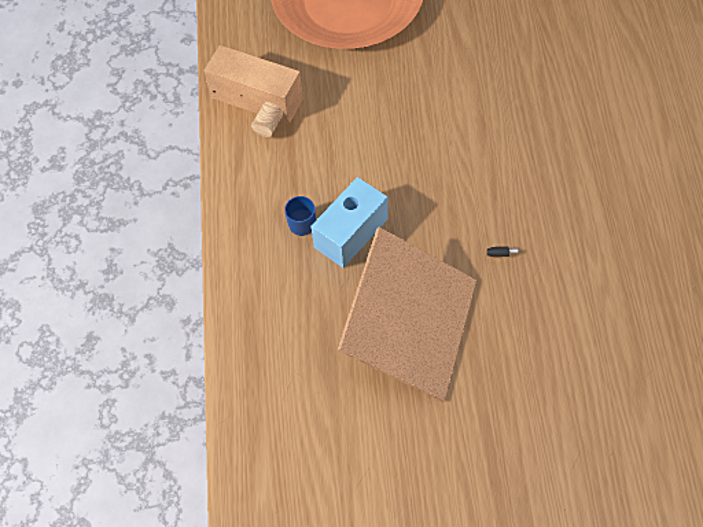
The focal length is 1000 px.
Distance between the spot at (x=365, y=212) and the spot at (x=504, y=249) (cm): 17 cm
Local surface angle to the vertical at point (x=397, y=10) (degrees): 65°
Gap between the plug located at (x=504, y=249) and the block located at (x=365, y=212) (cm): 12 cm
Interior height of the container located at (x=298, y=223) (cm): 3 cm
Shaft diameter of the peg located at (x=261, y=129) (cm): 3 cm
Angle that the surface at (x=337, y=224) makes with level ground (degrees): 0°
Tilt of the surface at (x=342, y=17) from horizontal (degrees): 0°
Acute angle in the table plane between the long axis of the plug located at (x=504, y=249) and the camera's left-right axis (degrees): 2°
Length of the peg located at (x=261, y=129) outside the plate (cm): 3 cm
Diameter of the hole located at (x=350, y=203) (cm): 2 cm
